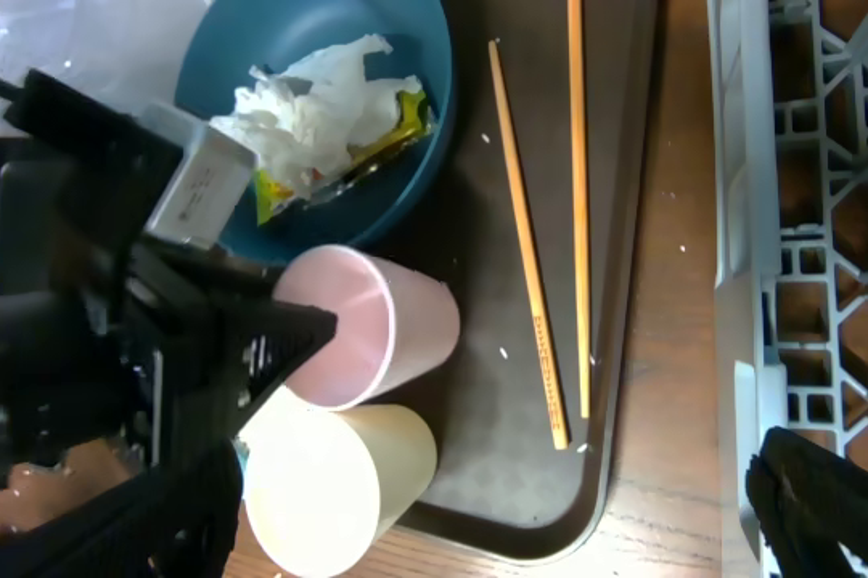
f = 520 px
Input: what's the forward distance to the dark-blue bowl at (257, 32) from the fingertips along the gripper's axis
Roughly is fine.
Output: 31 cm
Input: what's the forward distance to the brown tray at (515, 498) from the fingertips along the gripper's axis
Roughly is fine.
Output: 14 cm
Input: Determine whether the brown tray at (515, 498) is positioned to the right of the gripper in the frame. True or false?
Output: True
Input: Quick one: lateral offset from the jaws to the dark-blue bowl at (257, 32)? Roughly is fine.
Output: Left 15 cm
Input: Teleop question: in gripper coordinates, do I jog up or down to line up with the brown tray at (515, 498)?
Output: Down
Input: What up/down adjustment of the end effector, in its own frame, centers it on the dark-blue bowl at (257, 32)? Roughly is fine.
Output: Up 8 cm
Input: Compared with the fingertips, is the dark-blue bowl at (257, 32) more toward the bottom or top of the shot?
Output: Top
